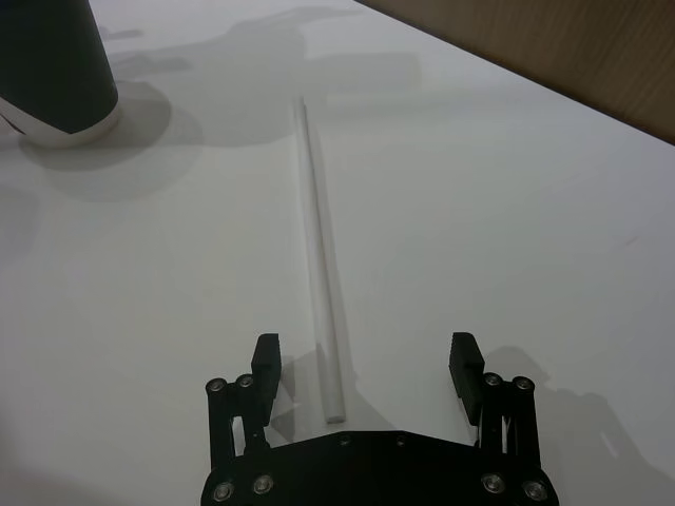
**How far does the camera sit from the black cup at pixel 53,63? Tell me briefly.**
It's about 8.6 inches away.

**Of the white straw at pixel 315,253 and the point at 146,463, which sits deeper in the scene? Tell me briefly.**
The white straw at pixel 315,253.

**what is distance of the point at 659,263 to the camera
Tell me briefly.**
It's 8.8 inches away.

**how far between the point at 33,294 and the black cup at pixel 53,63
Tell me briefly.**
Somewhere around 4.8 inches.

